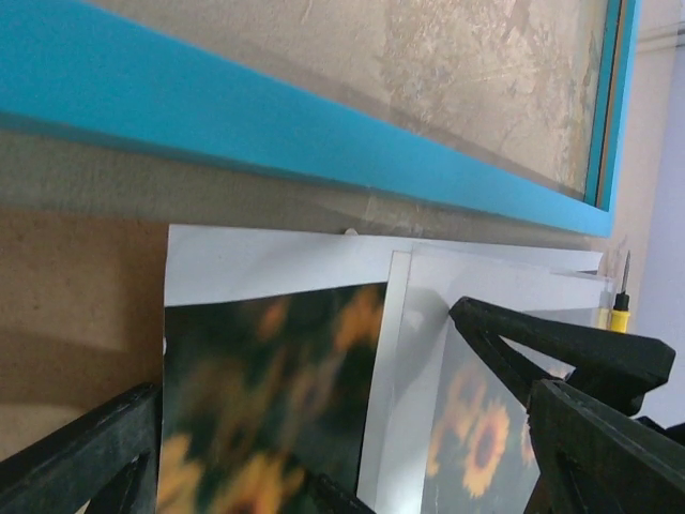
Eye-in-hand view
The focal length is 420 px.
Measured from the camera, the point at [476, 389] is 22.3 centimetres away.
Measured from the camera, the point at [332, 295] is 13.3 centimetres away.
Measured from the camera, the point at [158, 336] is 9.8 centimetres away.
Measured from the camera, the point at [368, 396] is 15.4 centimetres away.
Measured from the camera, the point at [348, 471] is 15.0 centimetres away.
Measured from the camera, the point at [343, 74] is 13.4 centimetres away.
